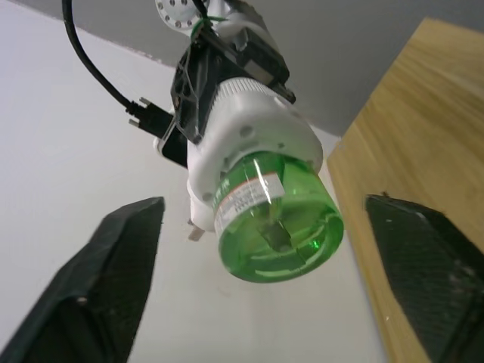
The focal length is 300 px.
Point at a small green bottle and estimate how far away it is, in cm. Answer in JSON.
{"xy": [276, 197], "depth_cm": 9.5}
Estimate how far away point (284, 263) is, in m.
0.110
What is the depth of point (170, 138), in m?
0.197
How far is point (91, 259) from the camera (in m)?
0.063
